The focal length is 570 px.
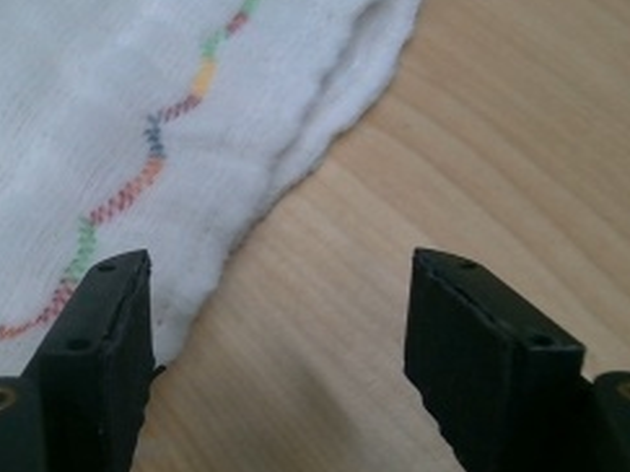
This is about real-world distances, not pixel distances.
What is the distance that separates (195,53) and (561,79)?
114 mm

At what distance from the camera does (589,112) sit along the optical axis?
18.5 centimetres

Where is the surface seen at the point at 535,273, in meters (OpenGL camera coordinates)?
(0.056, -0.010, -0.154)

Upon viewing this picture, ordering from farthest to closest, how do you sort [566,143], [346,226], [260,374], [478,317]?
[566,143] → [346,226] → [260,374] → [478,317]

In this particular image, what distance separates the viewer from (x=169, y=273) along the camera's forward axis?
128mm

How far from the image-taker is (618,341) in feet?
0.495

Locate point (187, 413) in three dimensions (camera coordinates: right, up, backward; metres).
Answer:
(-0.027, -0.038, -0.116)

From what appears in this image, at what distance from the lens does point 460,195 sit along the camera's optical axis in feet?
0.523

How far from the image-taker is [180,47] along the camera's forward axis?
15.5 cm

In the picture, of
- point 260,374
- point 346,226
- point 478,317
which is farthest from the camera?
point 346,226

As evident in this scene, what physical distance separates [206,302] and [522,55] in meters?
0.131

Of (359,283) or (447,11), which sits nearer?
(359,283)

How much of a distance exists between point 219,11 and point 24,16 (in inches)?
2.17

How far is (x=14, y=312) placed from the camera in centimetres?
9.6

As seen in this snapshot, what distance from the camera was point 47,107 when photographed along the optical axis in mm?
133

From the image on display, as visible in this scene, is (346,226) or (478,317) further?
(346,226)

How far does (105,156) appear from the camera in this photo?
0.435 ft

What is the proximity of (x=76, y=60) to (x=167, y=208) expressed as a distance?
1.86 inches

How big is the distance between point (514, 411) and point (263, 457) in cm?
6.1

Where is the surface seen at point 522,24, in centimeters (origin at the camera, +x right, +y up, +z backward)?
(6.7, 6.9, -19.8)

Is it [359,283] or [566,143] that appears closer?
[359,283]

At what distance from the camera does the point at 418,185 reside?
6.21 inches

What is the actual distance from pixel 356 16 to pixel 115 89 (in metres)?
0.080
